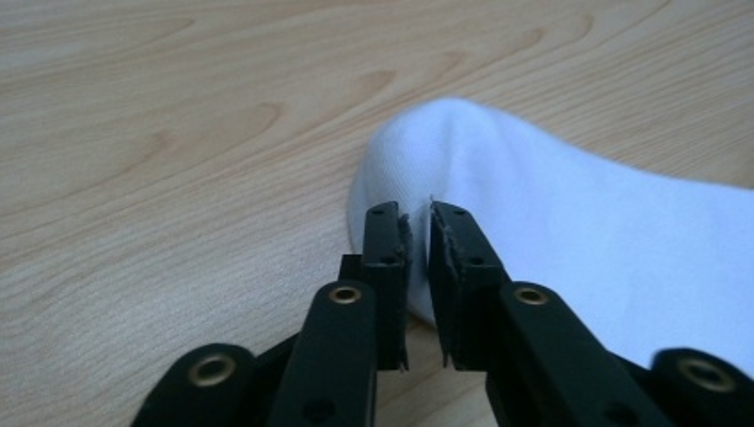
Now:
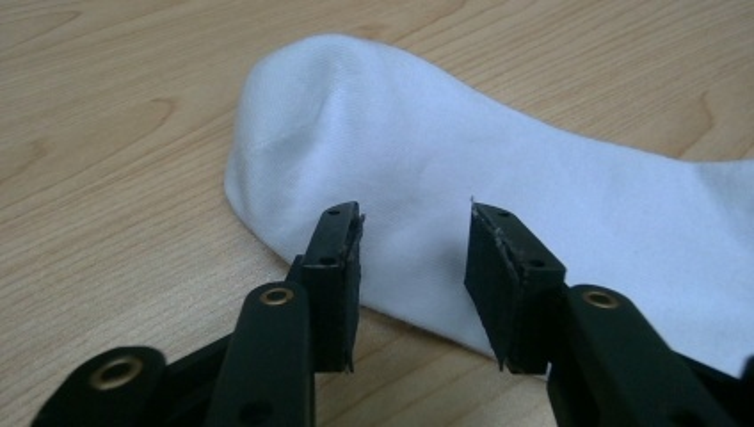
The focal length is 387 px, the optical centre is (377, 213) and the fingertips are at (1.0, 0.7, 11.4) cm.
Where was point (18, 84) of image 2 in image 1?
[142, 81]
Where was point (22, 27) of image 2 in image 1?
[144, 30]
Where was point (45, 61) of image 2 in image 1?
[164, 62]
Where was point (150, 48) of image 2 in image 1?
[256, 57]
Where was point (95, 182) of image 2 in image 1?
[212, 174]
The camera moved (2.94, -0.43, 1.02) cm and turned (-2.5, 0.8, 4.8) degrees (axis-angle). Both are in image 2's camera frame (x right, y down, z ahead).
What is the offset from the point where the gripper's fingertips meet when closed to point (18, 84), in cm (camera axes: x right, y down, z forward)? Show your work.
In image 1: (142, 81)
Lens distortion: small
With the camera's turn undone = (142, 81) rotated by (2.5, -0.8, -4.8) degrees = (120, 82)
Parallax in x = 120 − 18 = 102 px
Pixels from centre = 120 − 377 = -257 px
Depth = (focal length × move right − pixels from centre × move ahead) ÷ parallax = (387 × 2.94 − (-257) × 1.02) ÷ 102 = (1137.78 − (-262.14)) ÷ 102 = 1399.92 ÷ 102 = 13.7 cm
Right of the camera = (x − centre x) × depth ÷ focal length = (18 − 377) × 13.7 ÷ 387 = -12.7 cm
Down from the camera = (y − centre y) × depth ÷ focal length = (84 − 213) × 13.7 ÷ 387 = -4.6 cm
From the fingertips = (right, down, depth) − fingertips = (-12.7, -4.6, 13.7) − (1.0, 0.7, 11.4) = (-13.7, -5.3, 2.3) cm
Between the fingers? no
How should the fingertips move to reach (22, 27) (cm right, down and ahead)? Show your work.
In image 1: (144, 30)
Lens distortion: small
With the camera's turn undone = (144, 30) rotated by (2.5, -0.8, -4.8) degrees = (116, 28)
Parallax in x = 116 − 22 = 94 px
Pixels from centre = 116 − 377 = -261 px
Depth = (focal length × move right − pixels from centre × move ahead) ÷ parallax = (387 × 2.94 − (-261) × 1.02) ÷ 94 = (1137.78 − (-266.22)) ÷ 94 = 1404 ÷ 94 = 14.9 cm
Right of the camera = (x − centre x) × depth ÷ focal length = (22 − 377) × 14.9 ÷ 387 = -13.7 cm
Down from the camera = (y − centre y) × depth ÷ focal length = (27 − 213) × 14.9 ÷ 387 = -7.2 cm
From the fingertips = (right, down, depth) − fingertips = (-13.7, -7.2, 14.9) − (1.0, 0.7, 11.4) = (-14.7, -7.9, 3.5) cm
Between the fingers? no
